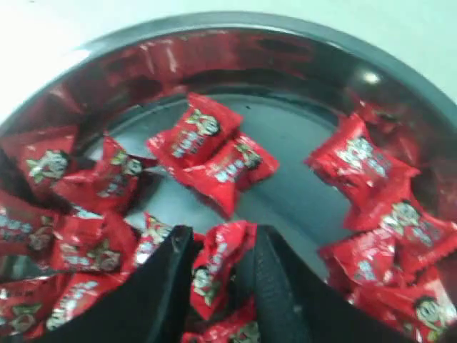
Which side of the image would the pinched candy at <348, 161> move toward on its way to the red candy at <241, 163>, the left or the right?
a) left
b) right
-> a)
Which vertical image direction gets the gripper out of the way of the red candy at <241, 163>?
a) up
b) down
-> b)
fingertips past the red candy at <241, 163> after moving the gripper 6 cm forward?
a) Yes
b) No
-> a)
